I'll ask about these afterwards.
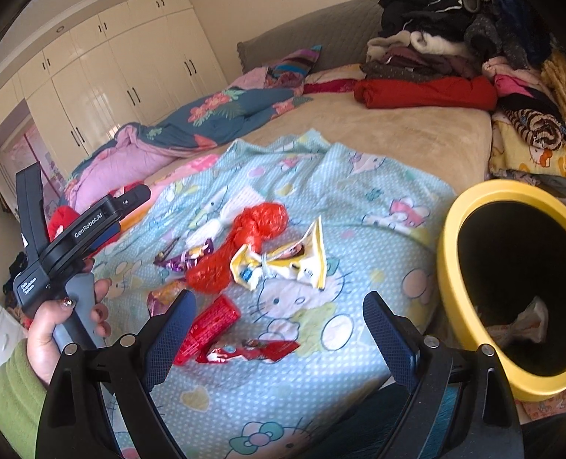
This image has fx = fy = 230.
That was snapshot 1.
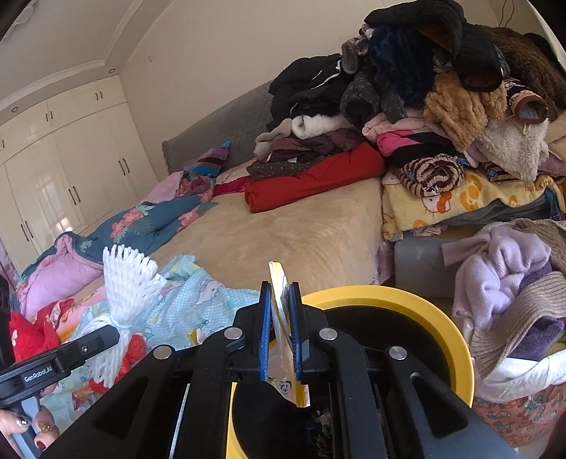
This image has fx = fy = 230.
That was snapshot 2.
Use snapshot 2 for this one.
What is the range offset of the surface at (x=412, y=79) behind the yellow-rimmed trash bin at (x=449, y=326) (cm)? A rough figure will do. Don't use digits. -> thirty centimetres
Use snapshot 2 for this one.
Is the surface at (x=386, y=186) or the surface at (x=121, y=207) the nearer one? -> the surface at (x=386, y=186)
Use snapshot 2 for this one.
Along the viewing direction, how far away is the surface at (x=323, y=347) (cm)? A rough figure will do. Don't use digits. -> seven centimetres
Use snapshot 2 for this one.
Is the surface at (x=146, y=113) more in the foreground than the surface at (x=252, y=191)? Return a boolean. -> false
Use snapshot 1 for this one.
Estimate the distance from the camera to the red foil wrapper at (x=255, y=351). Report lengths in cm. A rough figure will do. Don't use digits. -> eighteen centimetres
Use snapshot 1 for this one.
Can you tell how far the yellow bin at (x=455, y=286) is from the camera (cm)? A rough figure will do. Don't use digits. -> fourteen centimetres
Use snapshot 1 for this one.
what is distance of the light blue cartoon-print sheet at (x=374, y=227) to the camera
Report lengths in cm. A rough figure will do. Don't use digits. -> twenty-five centimetres
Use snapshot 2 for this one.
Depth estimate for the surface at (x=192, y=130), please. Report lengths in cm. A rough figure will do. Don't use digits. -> one hundred eighty-one centimetres
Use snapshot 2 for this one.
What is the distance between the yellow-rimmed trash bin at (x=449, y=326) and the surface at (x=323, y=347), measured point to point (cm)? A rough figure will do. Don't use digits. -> nineteen centimetres
